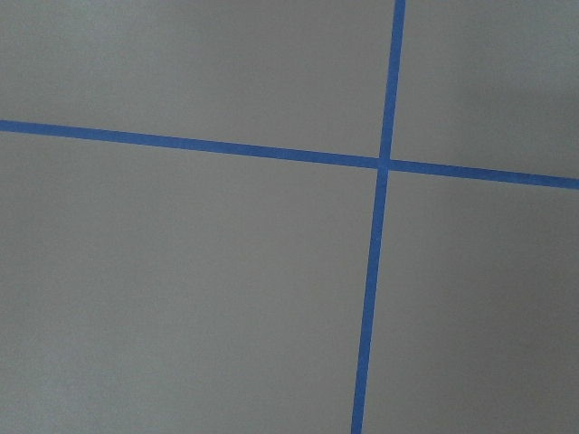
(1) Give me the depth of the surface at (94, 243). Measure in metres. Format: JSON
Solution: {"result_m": 0.387}
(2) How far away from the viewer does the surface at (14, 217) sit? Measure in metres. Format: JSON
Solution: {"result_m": 0.387}
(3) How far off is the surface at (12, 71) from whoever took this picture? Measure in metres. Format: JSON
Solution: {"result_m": 0.385}
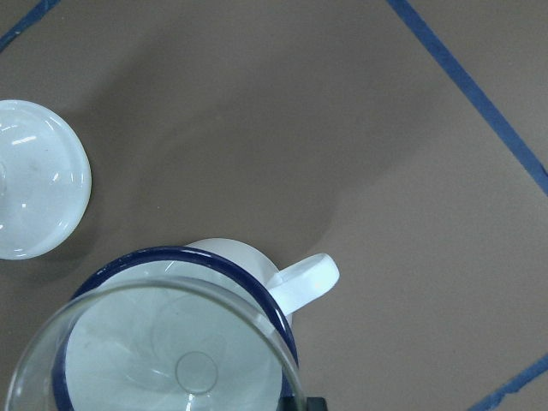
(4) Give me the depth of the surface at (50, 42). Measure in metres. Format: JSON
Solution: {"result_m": 0.274}
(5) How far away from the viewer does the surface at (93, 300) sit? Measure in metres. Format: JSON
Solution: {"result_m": 0.172}
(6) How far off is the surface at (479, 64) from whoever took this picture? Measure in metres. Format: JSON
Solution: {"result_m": 0.247}
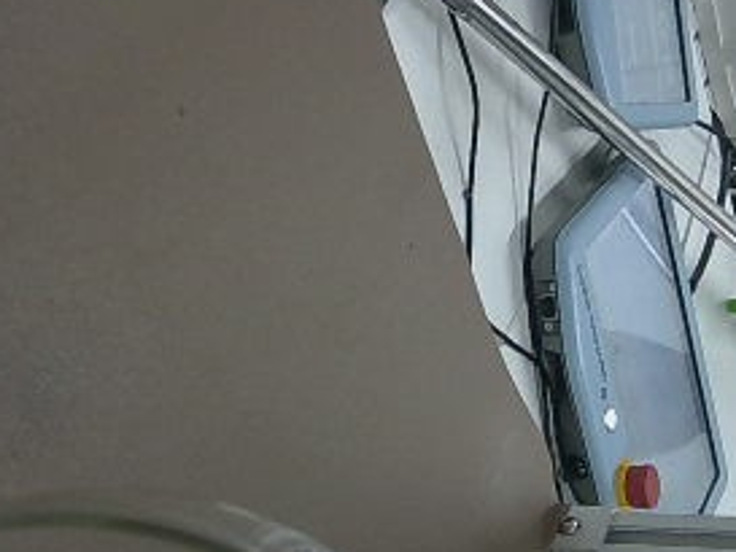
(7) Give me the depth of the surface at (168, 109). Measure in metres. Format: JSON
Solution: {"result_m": 0.328}
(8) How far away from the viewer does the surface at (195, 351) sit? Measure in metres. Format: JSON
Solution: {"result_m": 0.332}
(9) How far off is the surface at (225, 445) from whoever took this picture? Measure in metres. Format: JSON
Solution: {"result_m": 0.339}
